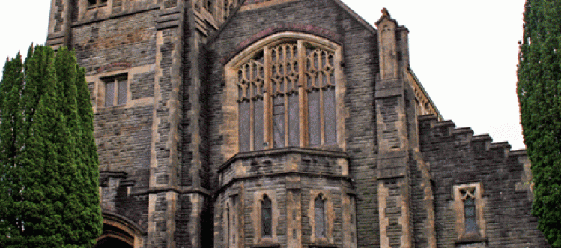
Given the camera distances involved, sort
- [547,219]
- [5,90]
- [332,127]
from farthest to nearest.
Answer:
[332,127], [5,90], [547,219]

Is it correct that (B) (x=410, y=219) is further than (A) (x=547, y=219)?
Yes

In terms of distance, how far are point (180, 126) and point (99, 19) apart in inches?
264

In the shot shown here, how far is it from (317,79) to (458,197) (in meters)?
6.59

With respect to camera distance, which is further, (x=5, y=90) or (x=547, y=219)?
(x=5, y=90)

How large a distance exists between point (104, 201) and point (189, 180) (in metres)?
3.02

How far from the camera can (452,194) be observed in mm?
25196

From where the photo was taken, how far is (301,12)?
28.9m

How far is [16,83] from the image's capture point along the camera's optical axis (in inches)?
895

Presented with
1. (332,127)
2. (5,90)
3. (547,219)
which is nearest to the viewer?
(547,219)

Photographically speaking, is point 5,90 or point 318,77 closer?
point 5,90

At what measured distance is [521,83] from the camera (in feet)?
66.7

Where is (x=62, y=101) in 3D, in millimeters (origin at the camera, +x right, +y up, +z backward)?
(-6408, 660, -22665)

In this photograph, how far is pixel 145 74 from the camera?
2948 centimetres

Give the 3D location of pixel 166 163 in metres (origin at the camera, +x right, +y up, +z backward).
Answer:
(-3.93, -1.37, -26.73)

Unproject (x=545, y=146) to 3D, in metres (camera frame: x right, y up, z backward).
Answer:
(6.44, -0.54, -19.01)

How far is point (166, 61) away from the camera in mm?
28600

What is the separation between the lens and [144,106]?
95.0 ft

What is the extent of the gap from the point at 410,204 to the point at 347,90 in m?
4.82

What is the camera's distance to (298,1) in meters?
29.1

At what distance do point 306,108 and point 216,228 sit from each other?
5432 mm

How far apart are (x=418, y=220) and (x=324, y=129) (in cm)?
471

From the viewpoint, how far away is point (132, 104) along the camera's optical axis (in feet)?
95.8
